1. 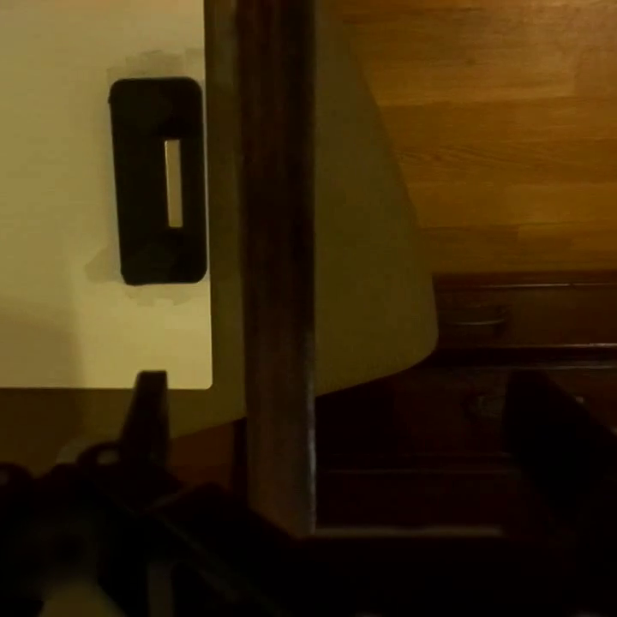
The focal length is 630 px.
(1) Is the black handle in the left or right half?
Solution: Left.
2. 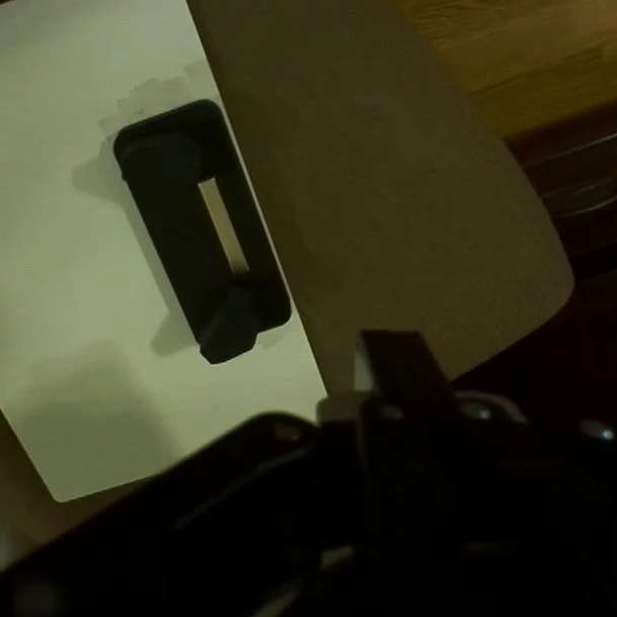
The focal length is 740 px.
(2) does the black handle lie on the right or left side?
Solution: Left.
